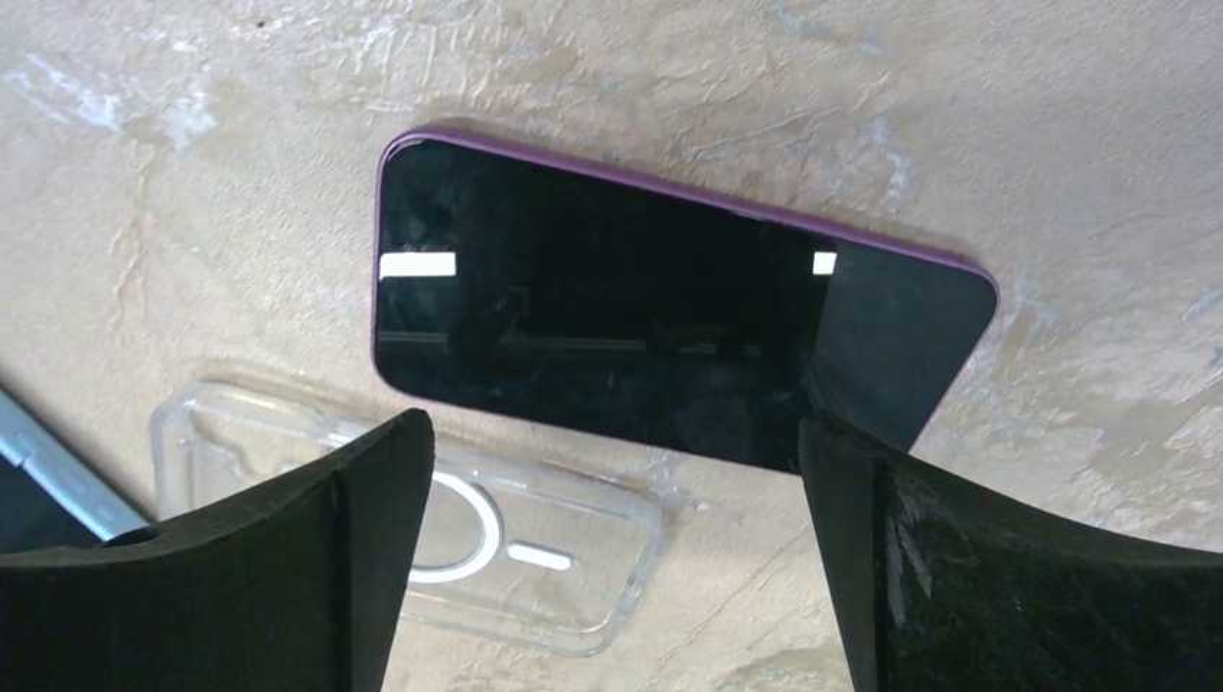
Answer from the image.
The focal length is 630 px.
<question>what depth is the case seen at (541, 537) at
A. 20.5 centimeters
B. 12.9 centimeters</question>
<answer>A</answer>
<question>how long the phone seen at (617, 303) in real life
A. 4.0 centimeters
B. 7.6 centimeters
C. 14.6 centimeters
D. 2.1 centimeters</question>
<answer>C</answer>
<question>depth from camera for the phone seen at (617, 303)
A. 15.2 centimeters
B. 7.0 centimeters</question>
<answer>A</answer>
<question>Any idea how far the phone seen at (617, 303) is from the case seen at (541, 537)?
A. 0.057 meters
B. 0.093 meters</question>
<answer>B</answer>
